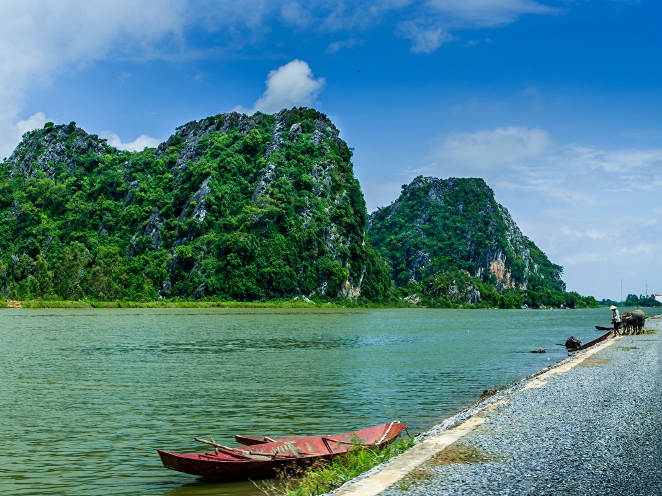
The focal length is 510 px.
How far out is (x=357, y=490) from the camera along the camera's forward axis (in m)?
5.96

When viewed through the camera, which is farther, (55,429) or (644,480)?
(55,429)

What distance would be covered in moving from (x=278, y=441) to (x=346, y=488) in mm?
2866

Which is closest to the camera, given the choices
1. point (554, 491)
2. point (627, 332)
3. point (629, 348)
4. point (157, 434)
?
point (554, 491)

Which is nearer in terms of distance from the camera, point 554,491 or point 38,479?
point 554,491

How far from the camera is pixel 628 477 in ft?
21.6

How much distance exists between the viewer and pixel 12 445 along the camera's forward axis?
1055cm

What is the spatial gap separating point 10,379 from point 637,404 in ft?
65.5

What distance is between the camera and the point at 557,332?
2119 inches

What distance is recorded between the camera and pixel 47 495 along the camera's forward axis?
7.85 m

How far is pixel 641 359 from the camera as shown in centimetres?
2095

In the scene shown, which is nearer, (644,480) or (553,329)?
(644,480)

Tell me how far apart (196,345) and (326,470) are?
26547mm

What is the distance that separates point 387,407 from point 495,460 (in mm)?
7686

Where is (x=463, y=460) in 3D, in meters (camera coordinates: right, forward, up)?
(1.83, 7.16, -2.97)

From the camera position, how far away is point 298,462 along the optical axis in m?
8.44

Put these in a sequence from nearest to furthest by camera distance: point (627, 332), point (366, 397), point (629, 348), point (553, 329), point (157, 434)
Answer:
point (157, 434) → point (366, 397) → point (629, 348) → point (627, 332) → point (553, 329)

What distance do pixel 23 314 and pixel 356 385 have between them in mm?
61242

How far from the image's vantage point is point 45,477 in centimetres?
864

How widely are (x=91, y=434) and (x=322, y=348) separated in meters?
21.4

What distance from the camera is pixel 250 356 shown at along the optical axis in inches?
1068

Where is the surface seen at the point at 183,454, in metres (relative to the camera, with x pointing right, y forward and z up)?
(-2.28, 7.77, -3.21)

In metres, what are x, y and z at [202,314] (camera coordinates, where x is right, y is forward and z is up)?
(-19.15, 74.88, -9.98)
